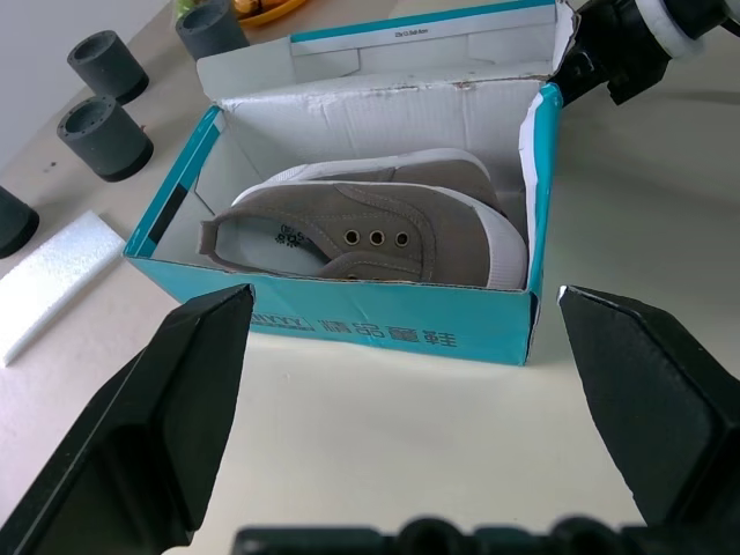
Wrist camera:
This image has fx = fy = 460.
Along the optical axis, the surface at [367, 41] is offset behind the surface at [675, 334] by 247 millimeters.
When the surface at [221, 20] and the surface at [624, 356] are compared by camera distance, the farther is the surface at [221, 20].
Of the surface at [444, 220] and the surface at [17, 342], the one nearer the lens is the surface at [444, 220].
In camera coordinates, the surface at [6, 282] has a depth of 413 millimeters.
